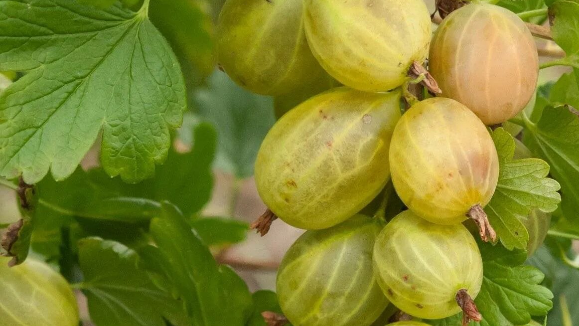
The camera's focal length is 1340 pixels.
range the gooseberry at (328, 157) to the cluster of gooseberries at (381, 303)	1.1 inches
true distance the point at (376, 98) to the point at (138, 209)	2.6 inches
the gooseberry at (328, 157) depth from viewpoint	7.9 inches
the cluster of gooseberries depth (from camera)	8.6 inches
camera-to-point at (451, 246) distance	7.9 inches
